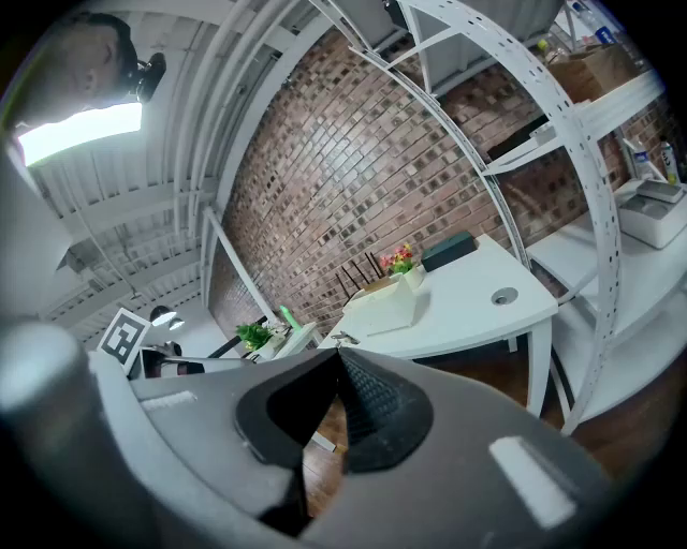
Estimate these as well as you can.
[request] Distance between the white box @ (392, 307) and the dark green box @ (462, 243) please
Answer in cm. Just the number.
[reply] 42.9
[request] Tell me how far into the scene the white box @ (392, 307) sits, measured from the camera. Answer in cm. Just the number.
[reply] 41.9
